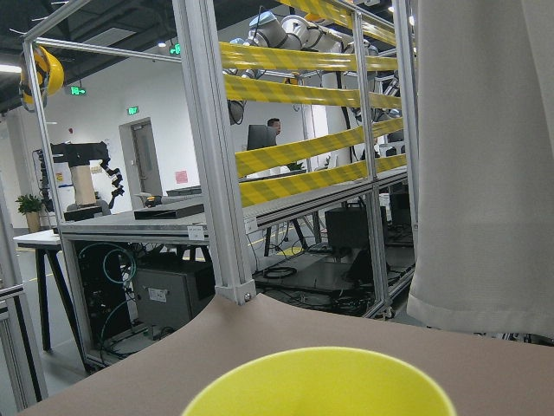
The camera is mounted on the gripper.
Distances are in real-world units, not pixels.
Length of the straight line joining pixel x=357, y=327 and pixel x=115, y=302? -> 2.152 m
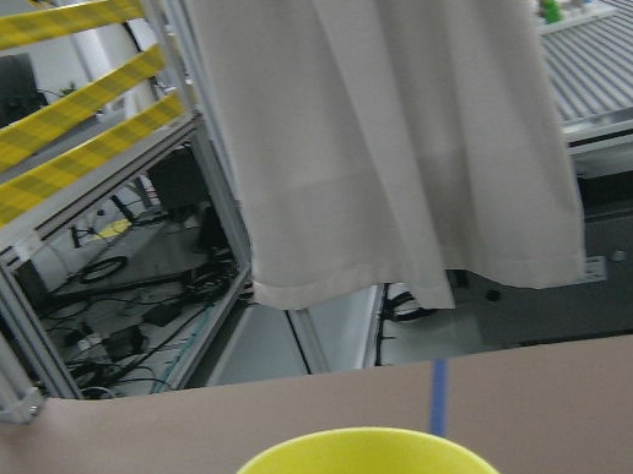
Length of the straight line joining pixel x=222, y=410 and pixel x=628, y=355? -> 0.289 m
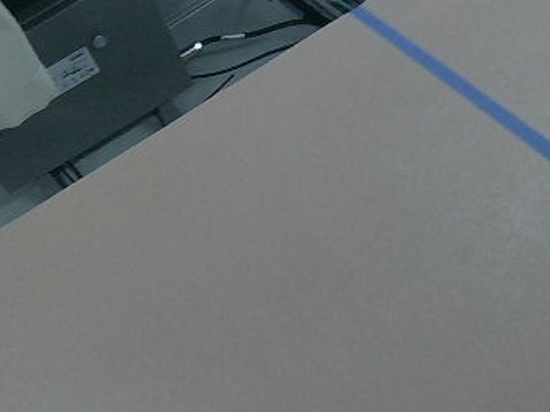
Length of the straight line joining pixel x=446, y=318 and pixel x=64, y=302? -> 0.232 m
